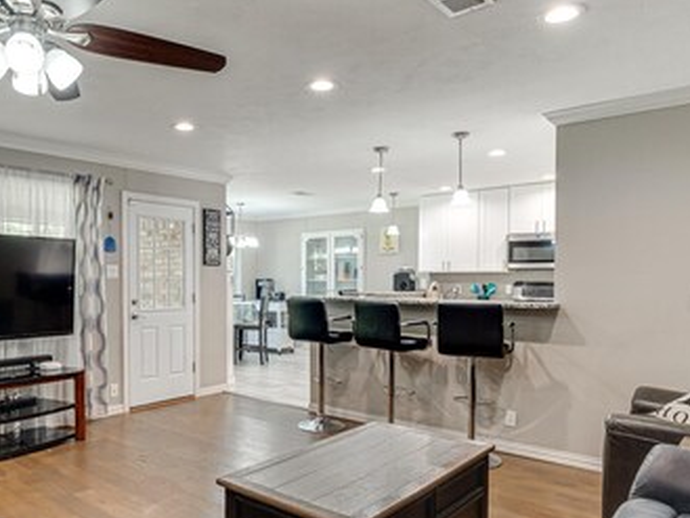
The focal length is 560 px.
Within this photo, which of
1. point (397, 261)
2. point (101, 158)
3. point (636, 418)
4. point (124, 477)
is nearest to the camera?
point (636, 418)

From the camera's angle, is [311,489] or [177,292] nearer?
[311,489]

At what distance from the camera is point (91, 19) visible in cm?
245

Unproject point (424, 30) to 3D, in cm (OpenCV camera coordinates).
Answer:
(34, -105, 276)

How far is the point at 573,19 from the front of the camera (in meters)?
2.75

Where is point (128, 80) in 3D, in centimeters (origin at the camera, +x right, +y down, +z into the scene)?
(-130, -105, 324)

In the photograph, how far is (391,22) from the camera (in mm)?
2656

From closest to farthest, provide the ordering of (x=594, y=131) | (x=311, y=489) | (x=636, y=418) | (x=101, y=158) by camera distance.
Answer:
(x=311, y=489), (x=636, y=418), (x=594, y=131), (x=101, y=158)

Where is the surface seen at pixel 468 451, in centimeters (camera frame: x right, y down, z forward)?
(55, 90, 264)

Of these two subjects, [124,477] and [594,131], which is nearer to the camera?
[124,477]

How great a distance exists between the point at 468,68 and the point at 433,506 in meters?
2.30

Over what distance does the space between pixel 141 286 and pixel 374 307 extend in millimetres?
2452

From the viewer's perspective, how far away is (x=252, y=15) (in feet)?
8.24

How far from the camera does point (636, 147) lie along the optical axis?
404 centimetres

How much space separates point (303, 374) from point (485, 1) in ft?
18.8

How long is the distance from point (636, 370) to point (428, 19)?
107 inches

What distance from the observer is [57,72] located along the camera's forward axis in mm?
1962

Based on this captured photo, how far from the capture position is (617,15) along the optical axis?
2.73 metres

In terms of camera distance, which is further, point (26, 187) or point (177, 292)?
point (177, 292)

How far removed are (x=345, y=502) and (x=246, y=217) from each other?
913cm

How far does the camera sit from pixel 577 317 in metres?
4.19

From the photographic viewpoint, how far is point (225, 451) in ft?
13.3

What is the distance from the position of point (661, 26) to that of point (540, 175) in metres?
3.89
